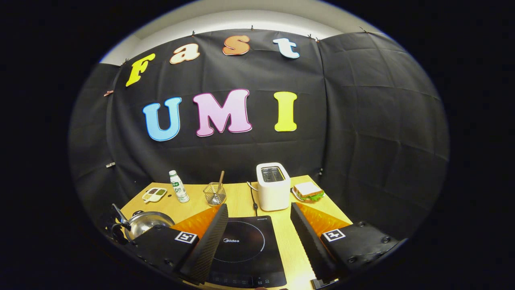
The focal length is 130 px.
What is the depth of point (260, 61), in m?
0.796
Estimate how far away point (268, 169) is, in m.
0.607
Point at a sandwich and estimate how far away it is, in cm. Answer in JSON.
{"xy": [307, 190], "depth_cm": 54.5}
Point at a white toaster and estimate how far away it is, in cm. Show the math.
Position in the image: (273, 187)
Opposite edges: (257, 186), (290, 186)
Size in the image = 290 − 257 = 33 px
Real size ≈ 12.7 cm
Distance = focal length × real size ÷ size in the image = 130 × 12.7 ÷ 33 = 50.0 cm
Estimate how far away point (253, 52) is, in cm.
76.6
